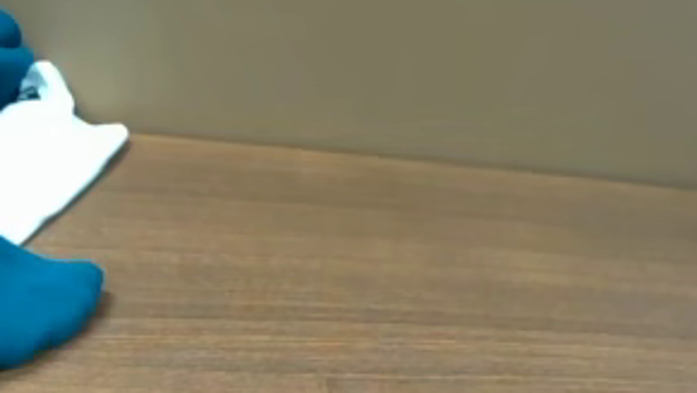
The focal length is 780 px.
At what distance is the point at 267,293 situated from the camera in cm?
44.1

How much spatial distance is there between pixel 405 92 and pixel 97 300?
0.32 meters

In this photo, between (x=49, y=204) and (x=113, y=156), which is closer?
(x=49, y=204)

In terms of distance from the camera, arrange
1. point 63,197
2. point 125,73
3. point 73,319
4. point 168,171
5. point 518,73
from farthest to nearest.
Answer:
1. point 518,73
2. point 125,73
3. point 168,171
4. point 63,197
5. point 73,319

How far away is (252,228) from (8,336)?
187 mm

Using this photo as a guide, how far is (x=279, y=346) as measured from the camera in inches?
15.76

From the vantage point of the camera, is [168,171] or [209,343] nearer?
[209,343]

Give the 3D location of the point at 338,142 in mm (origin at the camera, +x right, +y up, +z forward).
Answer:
(-9, 44, 641)

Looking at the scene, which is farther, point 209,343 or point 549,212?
point 549,212

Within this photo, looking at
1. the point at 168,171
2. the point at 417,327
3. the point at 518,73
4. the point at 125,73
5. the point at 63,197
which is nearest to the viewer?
the point at 417,327

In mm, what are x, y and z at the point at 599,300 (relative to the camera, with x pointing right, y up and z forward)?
(160, -67, 505)

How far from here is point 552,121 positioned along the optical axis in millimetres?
659

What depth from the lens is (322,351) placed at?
40.3cm

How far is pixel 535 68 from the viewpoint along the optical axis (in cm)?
63.1

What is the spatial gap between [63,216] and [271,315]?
151 mm

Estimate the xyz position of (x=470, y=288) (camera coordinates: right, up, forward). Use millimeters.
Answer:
(75, -58, 486)

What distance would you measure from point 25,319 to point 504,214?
35.9 cm

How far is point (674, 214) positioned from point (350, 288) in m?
0.33

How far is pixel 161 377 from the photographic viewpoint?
361 mm

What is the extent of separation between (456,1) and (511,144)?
13.8 centimetres

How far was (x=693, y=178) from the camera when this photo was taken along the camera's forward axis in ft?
2.33

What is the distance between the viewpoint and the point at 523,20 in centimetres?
60.8

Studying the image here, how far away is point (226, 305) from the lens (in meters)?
0.42
